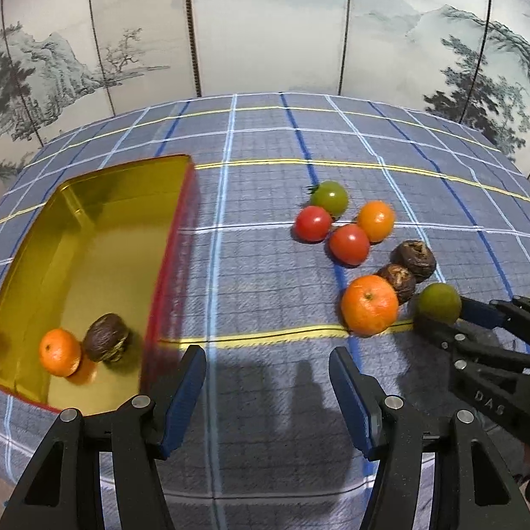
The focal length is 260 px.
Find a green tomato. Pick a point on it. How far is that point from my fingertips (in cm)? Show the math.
Where the fingertips would meet: at (265, 350), depth ≈ 13.1 cm
Green tomato: at (329, 195), depth ≈ 21.5 cm
Ahead = object depth - fingertip depth = 21.5 - 13.1 = 8.4 cm
Right of the fingertips ≈ 5.6 cm
Down from the fingertips ≈ -11.1 cm
Straight-line distance = √(ahead² + right² + down²) = √(8.4² + 5.6² + (-11.1)²) = 15.0 cm
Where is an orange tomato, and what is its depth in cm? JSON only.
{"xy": [376, 217], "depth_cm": 20.5}
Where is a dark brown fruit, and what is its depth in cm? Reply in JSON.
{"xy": [395, 274], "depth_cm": 18.1}
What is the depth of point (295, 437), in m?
0.14
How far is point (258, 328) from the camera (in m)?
0.18
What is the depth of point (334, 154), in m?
0.31
